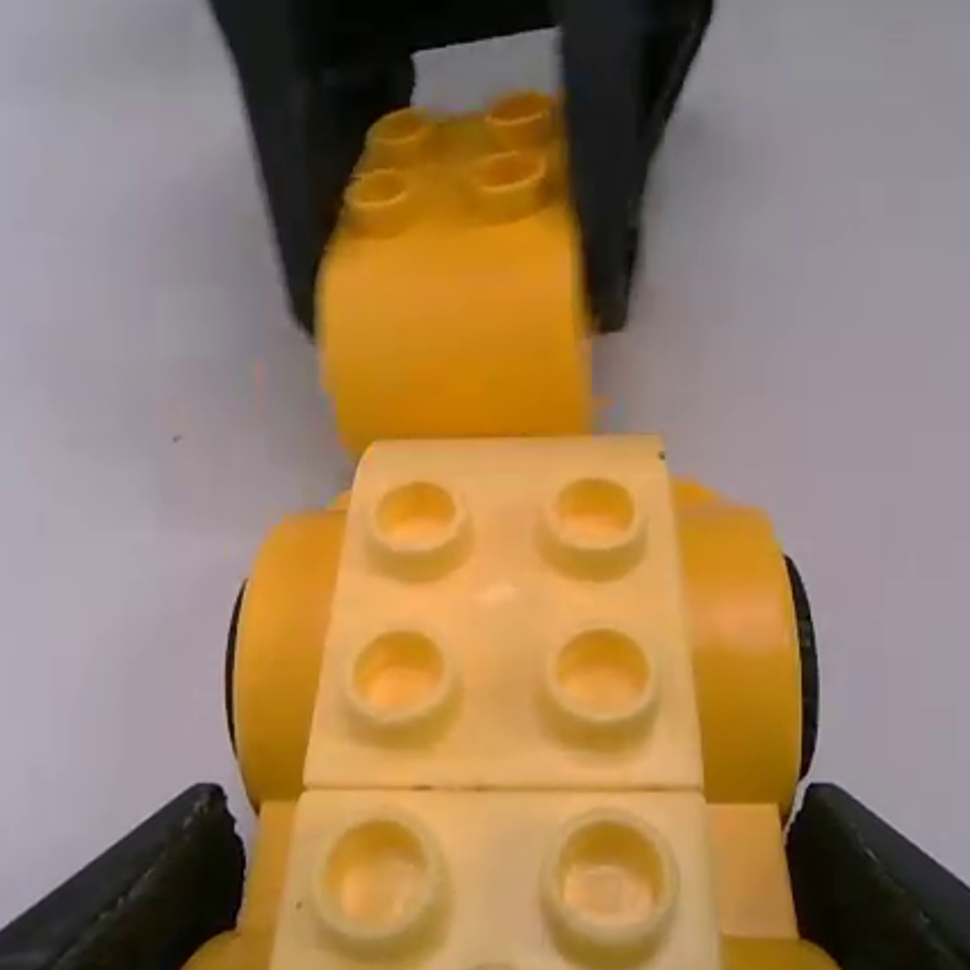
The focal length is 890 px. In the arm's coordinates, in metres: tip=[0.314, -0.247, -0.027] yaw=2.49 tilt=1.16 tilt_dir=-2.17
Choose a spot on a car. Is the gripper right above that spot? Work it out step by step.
Car: pixel (502, 645)
Going straight down, the gripper lands at: (506, 836)
Offset right in the picture ≈ 0.004 m
Offset up in the picture ≈ 0.007 m
Picture right, in the arm's axes = (cos(yaw), sin(yaw)) = (cos(2.49), sin(2.49)) = (-0.795, 0.606)
Picture up, in the arm's axes = (-sin(yaw), cos(yaw)) = (-0.606, -0.795)
Move = offset right × picture right + offset up × picture up = 0.004 × (-0.795, 0.606) + 0.007 × (-0.606, -0.795) = (-0.007, -0.003) m
New position = tip + move = (0.314, -0.247) + (-0.007, -0.003) = (0.307, -0.250) m
Distance to move = √((-0.007)² + (-0.003)²) = 0.008 m
Lined up (within 0.02 m)? 0.008 < 0.02, so yes
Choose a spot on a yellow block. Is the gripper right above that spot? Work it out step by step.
Yellow block: pixel (454, 370)
Going straight down, the gripper lands at: (506, 836)
Offset right in the picture ≈ -0.003 m
Offset up in the picture ≈ 0.050 m
Picture right, in the arm's axes = (cos(yaw), sin(yaw)) = (cos(2.49), sin(2.49)) = (-0.795, 0.606)
Picture up, in the arm's axes = (-sin(yaw), cos(yaw)) = (-0.606, -0.795)
Move = offset right × picture right + offset up × picture up = -0.003 × (-0.795, 0.606) + 0.050 × (-0.606, -0.795) = (-0.028, -0.042) m
New position = tip + move = (0.314, -0.247) + (-0.028, -0.042) = (0.286, -0.289) m
Distance to move = √((-0.028)² + (-0.042)²) = 0.050 m
Lined up (within 0.02 m)? 0.050 ≥ 0.02, so no
